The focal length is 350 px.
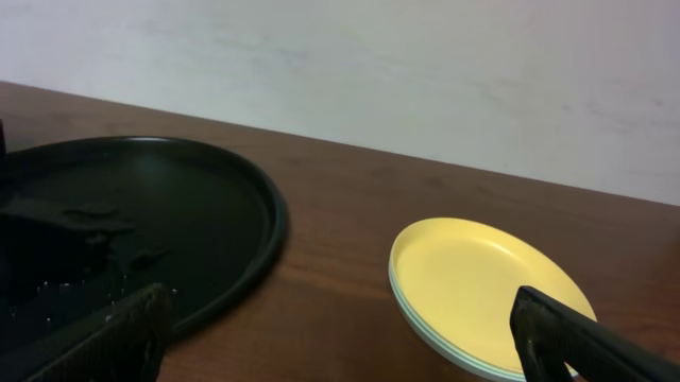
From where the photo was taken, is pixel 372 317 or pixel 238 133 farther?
pixel 238 133

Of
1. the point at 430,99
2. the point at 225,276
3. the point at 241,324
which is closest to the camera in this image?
the point at 241,324

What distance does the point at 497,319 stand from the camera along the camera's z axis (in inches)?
12.28

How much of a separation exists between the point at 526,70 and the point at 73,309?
617 millimetres

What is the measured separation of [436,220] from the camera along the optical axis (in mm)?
392

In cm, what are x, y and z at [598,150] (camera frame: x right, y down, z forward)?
(42.5, -6.4, 55.4)

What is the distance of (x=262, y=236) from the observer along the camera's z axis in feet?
1.231

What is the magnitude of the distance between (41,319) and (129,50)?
496 millimetres

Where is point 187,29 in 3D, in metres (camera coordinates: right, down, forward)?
(-0.245, -0.264, 0.562)

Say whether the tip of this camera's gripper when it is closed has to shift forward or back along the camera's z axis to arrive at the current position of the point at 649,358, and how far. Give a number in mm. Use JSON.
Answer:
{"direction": "back", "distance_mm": 35}

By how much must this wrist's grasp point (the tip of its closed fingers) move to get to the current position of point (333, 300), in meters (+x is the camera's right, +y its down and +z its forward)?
(-0.003, 0.066, 0.218)

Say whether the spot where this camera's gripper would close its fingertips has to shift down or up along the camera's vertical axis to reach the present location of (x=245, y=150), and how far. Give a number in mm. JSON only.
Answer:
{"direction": "up", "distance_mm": 99}

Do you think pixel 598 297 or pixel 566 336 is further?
pixel 598 297

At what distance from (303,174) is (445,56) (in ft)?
0.921

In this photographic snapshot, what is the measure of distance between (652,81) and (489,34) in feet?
0.808

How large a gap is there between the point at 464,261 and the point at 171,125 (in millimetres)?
523

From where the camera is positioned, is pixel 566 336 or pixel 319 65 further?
pixel 319 65

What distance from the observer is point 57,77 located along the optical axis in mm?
645

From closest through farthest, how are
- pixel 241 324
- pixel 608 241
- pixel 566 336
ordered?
1. pixel 566 336
2. pixel 241 324
3. pixel 608 241

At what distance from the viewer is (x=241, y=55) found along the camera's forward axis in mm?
569

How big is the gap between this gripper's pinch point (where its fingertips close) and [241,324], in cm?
21.7

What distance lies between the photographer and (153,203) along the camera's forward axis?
0.405 meters

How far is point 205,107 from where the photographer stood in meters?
0.627

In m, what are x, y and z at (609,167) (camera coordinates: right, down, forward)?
(0.451, -0.037, 0.565)

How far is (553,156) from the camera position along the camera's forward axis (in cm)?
57.1

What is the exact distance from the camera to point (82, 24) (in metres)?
0.586

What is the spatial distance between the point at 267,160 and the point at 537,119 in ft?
1.419
